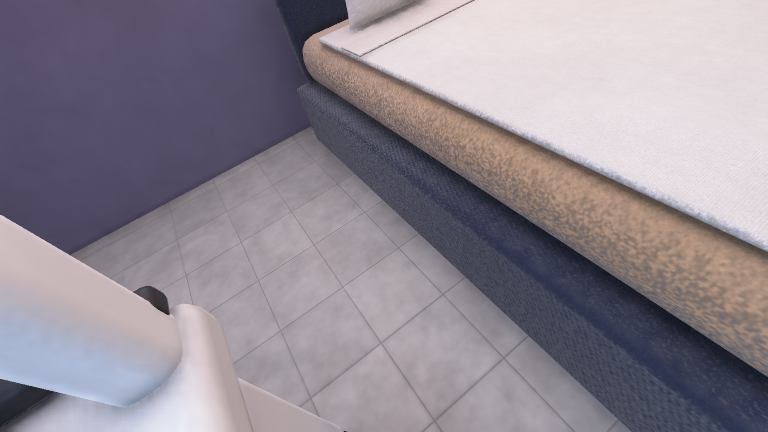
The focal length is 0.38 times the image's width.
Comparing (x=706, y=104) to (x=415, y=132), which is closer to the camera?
(x=706, y=104)

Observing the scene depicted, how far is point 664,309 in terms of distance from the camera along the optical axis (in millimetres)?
736

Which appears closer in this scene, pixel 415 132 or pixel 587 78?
pixel 587 78

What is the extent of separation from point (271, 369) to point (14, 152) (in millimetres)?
1803

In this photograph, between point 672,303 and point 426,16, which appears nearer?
point 672,303

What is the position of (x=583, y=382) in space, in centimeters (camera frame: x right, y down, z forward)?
(61.1, 51.0, 95.8)

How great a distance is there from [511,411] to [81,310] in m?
1.174

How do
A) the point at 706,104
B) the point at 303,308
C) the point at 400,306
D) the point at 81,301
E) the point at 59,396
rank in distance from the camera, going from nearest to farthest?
the point at 81,301, the point at 59,396, the point at 706,104, the point at 400,306, the point at 303,308

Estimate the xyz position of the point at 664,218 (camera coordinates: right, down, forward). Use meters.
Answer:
(0.551, 0.005, 0.614)

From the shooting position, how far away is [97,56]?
162.1cm

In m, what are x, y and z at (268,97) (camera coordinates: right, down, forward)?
(-0.814, -0.836, 2.205)

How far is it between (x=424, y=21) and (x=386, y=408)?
159.6 cm

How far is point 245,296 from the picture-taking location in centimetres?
155.5

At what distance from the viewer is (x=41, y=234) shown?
1.906m

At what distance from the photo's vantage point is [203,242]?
1873 mm

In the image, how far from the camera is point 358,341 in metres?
1.293

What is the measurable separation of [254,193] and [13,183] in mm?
1222

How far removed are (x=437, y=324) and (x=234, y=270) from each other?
1.109 metres

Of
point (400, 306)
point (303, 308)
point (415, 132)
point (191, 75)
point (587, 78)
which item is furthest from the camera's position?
point (191, 75)

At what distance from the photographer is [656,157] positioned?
0.655 metres

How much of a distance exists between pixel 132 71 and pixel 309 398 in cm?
193.6

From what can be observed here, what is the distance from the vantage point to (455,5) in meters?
1.457

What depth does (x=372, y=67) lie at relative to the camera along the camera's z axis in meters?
1.314
